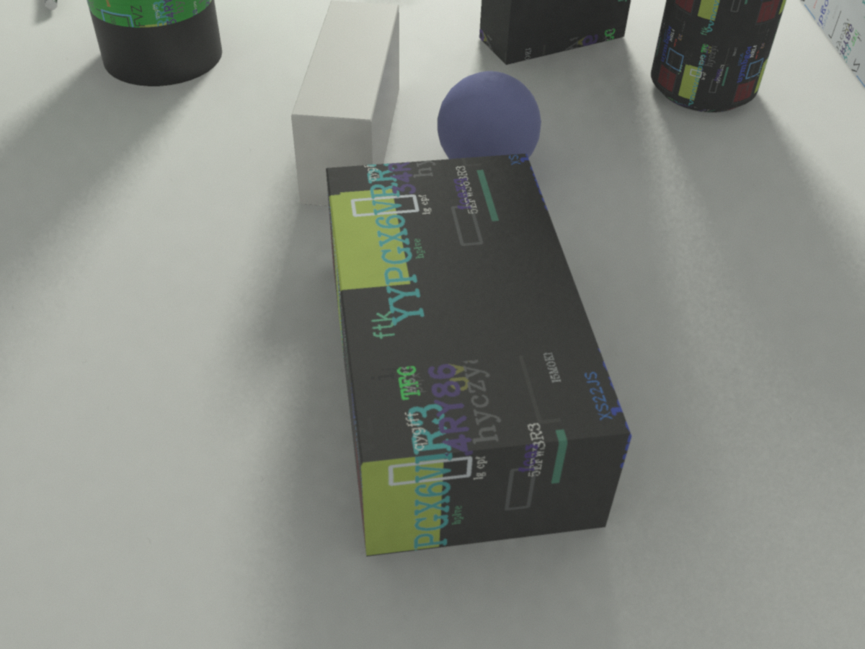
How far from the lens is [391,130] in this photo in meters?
0.55

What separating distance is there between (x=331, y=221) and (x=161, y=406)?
0.359 ft

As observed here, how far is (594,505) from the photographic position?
1.160 feet

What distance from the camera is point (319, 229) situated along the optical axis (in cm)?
48.9

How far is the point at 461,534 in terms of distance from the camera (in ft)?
1.16

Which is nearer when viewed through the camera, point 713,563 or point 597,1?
point 713,563

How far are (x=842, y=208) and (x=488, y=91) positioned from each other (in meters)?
0.21

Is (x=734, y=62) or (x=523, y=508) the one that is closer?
(x=523, y=508)

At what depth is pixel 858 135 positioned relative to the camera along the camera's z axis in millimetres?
560

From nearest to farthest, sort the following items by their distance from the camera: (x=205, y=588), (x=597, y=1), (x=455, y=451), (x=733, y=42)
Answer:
(x=455, y=451), (x=205, y=588), (x=733, y=42), (x=597, y=1)

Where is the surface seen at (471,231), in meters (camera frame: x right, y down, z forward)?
(0.017, -0.040, 0.397)

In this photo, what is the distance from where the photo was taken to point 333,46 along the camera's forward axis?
508 millimetres

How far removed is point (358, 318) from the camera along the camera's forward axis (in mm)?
360

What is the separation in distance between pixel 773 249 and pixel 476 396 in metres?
0.23

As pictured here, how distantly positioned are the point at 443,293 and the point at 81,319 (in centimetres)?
18.4

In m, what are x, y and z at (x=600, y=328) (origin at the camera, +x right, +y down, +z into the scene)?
(0.080, 0.002, 0.443)

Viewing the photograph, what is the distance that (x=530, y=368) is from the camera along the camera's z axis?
1.127ft
